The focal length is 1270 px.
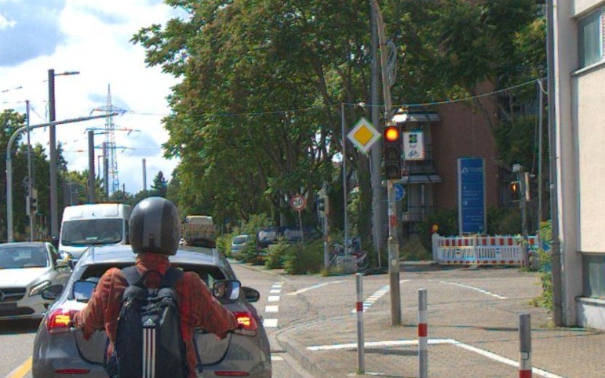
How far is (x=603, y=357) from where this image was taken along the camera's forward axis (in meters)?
14.0

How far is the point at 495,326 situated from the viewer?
61.6ft

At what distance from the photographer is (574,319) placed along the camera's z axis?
732 inches

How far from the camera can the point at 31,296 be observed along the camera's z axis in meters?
21.4

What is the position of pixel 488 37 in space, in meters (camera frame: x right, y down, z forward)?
(7.10, -5.53, 49.40)

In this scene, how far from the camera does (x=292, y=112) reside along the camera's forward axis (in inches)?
2962

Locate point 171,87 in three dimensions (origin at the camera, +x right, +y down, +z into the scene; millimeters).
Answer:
(-6987, -5133, 67199)

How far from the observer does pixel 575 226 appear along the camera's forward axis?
18.7 m

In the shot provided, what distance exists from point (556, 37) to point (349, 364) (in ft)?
22.3

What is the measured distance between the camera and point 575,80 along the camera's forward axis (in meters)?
18.7

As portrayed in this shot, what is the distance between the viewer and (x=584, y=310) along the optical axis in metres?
18.4

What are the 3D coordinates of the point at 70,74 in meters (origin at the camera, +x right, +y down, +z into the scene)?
(-10.37, -4.85, 56.09)

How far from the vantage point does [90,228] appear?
123 ft

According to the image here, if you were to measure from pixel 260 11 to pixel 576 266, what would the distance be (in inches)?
1333
